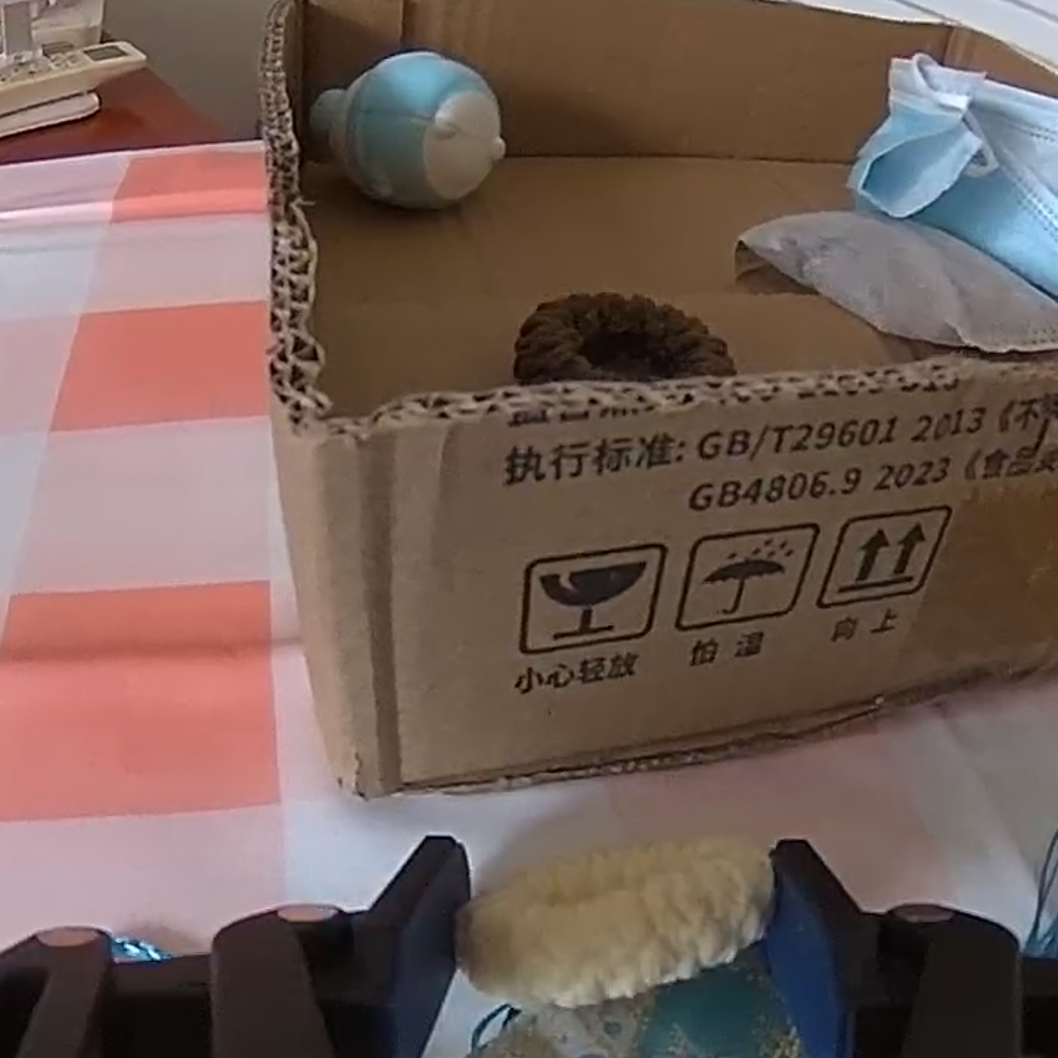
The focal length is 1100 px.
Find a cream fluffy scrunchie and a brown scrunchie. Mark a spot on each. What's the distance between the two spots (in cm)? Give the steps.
Cream fluffy scrunchie: pixel (619, 927), depth ≈ 13.2 cm
Brown scrunchie: pixel (619, 337), depth ≈ 23.6 cm
Offset in the image plane ≈ 9.8 cm
Depth offset = 23.6 - 13.2 = 10.4 cm
Straight-line distance = sqrt(offset in the image plane^2 + depth offset^2) = sqrt(9.8^2 + 10.4^2) = 14.3 cm
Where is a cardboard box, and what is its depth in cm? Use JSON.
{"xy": [928, 529], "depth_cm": 16.9}
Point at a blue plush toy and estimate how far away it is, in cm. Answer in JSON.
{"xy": [412, 130], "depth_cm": 27.6}
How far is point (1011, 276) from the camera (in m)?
0.28
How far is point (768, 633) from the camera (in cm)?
17.6
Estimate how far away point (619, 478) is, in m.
0.14
